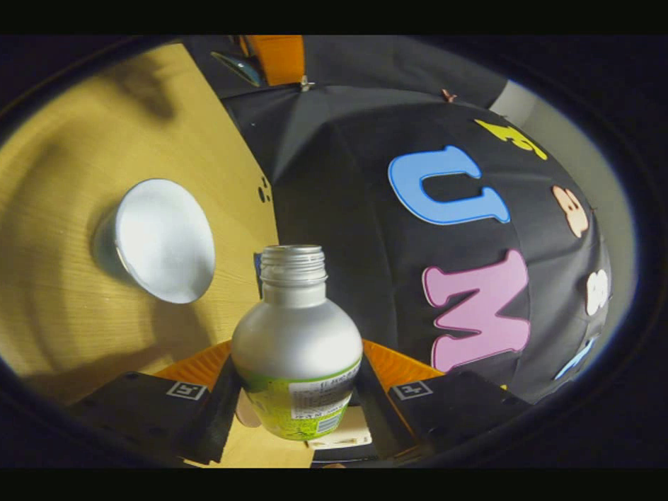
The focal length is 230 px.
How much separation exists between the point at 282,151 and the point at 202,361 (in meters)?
0.630

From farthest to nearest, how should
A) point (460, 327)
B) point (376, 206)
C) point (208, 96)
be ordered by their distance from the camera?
point (376, 206) → point (460, 327) → point (208, 96)

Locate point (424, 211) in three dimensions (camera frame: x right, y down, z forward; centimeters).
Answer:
(23.8, -11.2, 54.1)

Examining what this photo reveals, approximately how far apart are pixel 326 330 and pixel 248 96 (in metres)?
0.664

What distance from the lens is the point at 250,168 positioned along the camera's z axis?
1.550ft

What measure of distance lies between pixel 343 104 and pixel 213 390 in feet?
2.206

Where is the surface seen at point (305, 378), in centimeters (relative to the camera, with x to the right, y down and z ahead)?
(-0.9, 5.7, 7.4)

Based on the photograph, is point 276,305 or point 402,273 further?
point 402,273

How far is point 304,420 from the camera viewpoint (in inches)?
3.31

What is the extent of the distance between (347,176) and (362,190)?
0.061 metres

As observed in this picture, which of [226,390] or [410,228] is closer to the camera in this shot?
[226,390]

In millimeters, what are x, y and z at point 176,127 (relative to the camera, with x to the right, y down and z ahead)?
(-172, -167, 173)

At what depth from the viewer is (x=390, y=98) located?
46.4cm

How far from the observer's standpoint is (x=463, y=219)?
1.700ft

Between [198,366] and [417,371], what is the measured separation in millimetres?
105

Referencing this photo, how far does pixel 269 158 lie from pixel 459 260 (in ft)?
1.994

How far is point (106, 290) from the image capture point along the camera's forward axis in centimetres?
7.8

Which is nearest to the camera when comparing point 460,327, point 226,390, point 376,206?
point 226,390

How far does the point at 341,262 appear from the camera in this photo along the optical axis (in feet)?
1.875

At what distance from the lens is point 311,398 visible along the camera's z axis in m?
0.078

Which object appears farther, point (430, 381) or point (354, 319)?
point (354, 319)

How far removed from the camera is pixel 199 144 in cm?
22.9

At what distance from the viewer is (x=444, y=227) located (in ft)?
1.729
